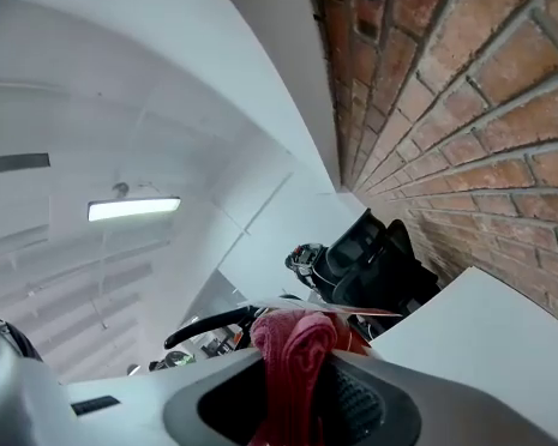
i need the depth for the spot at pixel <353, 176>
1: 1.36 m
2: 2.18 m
1
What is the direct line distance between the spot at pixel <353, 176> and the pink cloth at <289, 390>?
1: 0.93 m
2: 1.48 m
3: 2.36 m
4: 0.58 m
2
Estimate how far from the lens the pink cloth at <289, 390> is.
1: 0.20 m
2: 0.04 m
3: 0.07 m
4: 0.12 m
3
